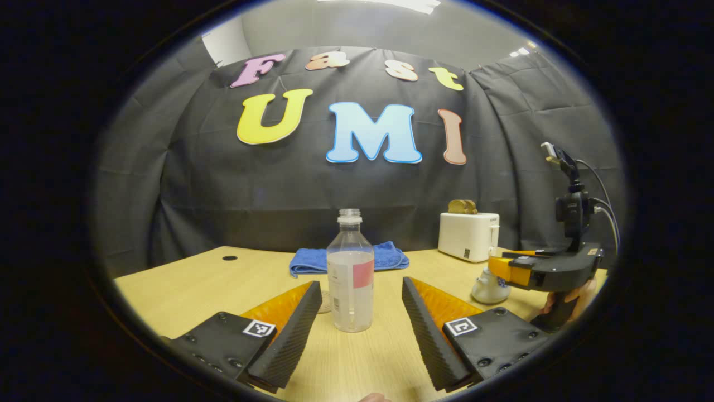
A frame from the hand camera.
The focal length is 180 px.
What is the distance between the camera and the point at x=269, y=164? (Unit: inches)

24.1

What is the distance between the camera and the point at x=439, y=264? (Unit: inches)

18.7

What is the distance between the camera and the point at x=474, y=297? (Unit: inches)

9.5

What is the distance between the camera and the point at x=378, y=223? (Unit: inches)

25.6

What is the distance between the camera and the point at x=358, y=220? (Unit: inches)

8.7

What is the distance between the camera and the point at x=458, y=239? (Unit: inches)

20.1

